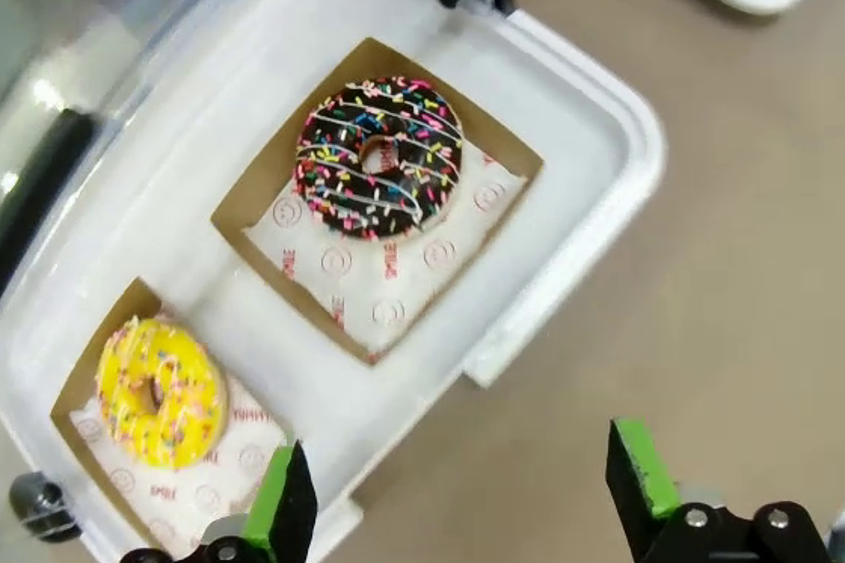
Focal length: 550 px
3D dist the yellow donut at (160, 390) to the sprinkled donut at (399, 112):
8 inches
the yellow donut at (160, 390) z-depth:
12 inches
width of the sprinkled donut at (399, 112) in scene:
3 inches
